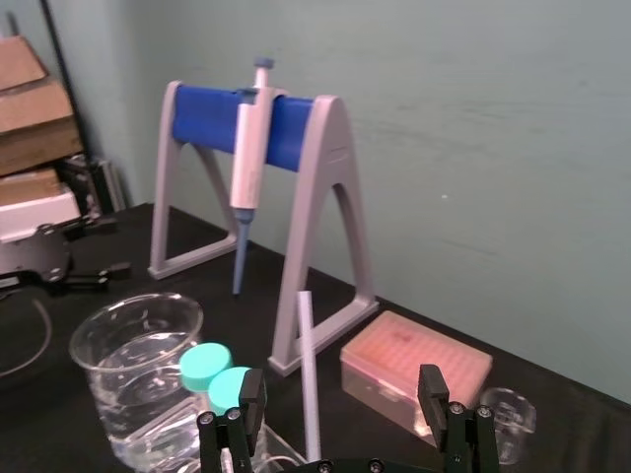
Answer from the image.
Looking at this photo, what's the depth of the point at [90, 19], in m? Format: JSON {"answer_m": 1.338}
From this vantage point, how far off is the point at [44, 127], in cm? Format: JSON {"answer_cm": 154.2}
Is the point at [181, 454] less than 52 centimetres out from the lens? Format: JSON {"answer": true}
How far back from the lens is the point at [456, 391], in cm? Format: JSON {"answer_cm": 32.9}
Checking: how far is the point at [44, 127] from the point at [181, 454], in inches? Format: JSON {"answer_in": 67.7}
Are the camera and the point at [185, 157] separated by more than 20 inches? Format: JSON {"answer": true}
